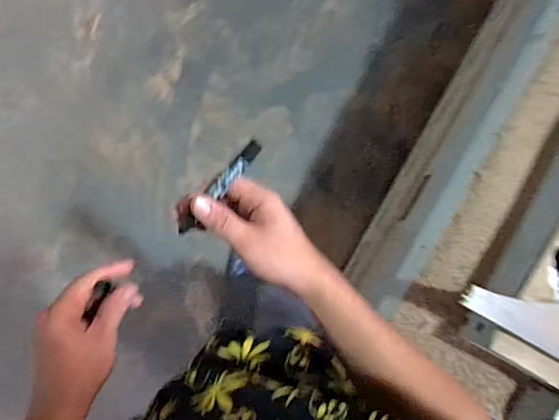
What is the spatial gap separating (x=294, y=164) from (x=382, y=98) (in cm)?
34.8

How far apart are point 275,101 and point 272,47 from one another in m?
0.17

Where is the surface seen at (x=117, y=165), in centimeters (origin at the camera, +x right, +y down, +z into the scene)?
(-51.1, -13.2, 151.5)

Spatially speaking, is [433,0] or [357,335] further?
[433,0]

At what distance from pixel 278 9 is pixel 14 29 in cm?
82.9

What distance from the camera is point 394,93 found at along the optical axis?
1537mm

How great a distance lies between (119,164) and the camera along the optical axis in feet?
4.97

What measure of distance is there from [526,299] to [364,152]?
0.99 m

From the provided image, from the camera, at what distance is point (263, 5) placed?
163.2 cm

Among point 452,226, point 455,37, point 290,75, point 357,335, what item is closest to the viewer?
point 357,335

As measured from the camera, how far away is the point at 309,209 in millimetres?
1670

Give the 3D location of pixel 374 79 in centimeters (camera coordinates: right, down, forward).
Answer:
(29.4, -39.5, 156.5)

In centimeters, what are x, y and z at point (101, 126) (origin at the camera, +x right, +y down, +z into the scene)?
(-55.9, -25.3, 152.9)

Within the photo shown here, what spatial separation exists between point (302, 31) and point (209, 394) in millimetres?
1373

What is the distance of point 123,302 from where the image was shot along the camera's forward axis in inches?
18.62

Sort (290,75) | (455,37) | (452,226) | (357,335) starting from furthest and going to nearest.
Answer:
1. (290,75)
2. (455,37)
3. (452,226)
4. (357,335)

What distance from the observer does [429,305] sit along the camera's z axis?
75.8 centimetres

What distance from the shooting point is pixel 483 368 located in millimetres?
727

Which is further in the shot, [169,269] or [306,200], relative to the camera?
[306,200]

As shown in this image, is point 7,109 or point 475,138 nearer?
point 475,138

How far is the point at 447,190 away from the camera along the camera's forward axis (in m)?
0.83

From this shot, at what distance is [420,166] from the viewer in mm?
1132

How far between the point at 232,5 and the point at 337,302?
1.41m
